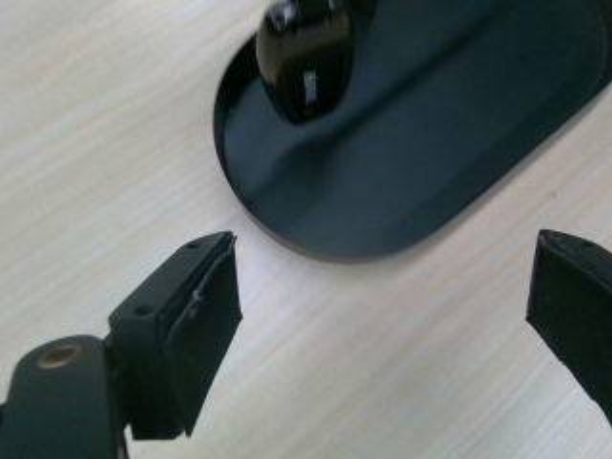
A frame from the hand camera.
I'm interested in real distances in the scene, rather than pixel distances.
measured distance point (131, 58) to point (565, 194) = 28.6 centimeters
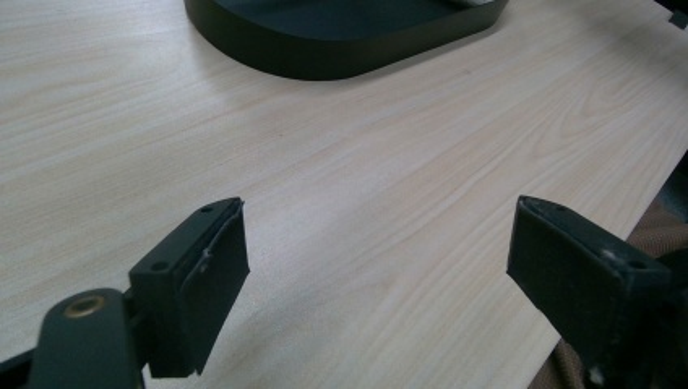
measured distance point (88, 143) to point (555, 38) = 37.9 centimeters
